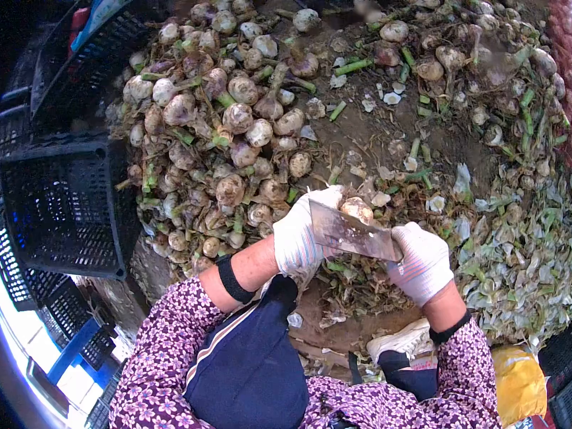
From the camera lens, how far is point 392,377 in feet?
1.446

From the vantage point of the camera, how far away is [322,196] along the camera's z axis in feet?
0.884

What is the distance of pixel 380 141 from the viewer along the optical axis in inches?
15.43

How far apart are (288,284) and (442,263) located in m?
0.238

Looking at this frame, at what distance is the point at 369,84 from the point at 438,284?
381 mm

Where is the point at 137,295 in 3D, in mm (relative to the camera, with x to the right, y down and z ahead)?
(-573, 297, 652)

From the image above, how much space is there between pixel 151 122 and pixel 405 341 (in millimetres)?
791

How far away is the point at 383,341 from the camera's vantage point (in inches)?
20.99

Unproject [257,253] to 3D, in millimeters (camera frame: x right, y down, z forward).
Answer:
(-36, 47, 265)

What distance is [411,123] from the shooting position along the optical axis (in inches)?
14.48

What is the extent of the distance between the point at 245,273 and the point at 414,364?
751 mm

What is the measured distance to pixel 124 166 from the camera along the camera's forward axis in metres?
0.398

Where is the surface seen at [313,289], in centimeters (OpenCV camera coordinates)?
(6.5, 18.5, 52.2)

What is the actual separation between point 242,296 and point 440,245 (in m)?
0.285

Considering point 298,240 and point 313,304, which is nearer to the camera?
point 298,240

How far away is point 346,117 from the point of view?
1.260 ft

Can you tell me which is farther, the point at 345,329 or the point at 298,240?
the point at 345,329

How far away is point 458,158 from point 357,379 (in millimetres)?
527

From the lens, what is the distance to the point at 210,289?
0.872ft

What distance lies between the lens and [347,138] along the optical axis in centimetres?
40.0

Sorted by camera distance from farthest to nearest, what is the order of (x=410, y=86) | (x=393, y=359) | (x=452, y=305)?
(x=393, y=359)
(x=410, y=86)
(x=452, y=305)

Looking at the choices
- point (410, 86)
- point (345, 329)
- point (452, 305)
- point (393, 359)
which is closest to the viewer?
point (452, 305)

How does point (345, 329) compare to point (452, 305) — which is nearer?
point (452, 305)
